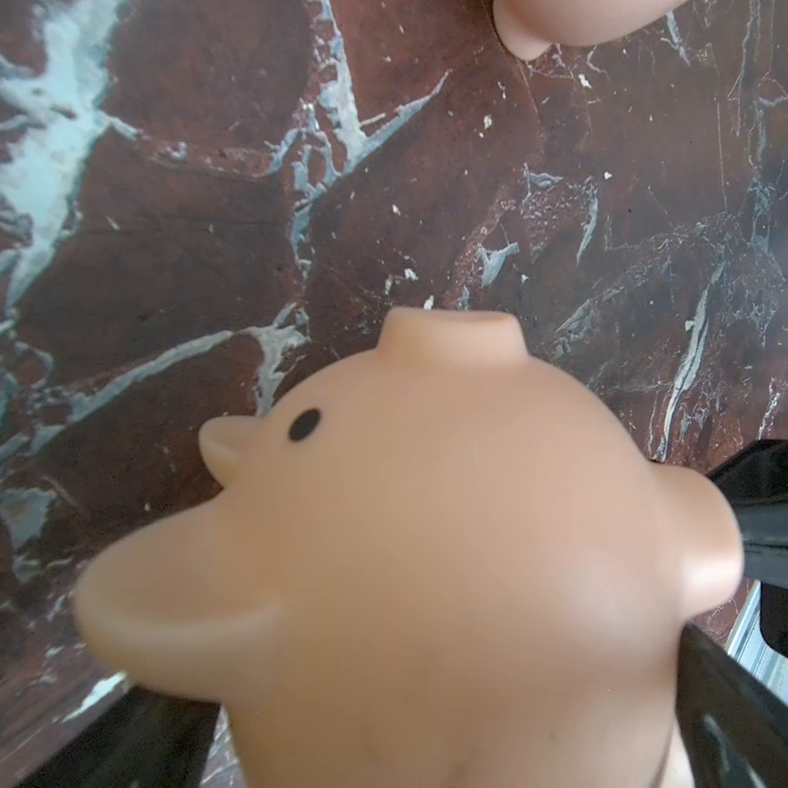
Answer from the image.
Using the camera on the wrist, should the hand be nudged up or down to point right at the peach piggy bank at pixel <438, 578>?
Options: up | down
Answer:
up
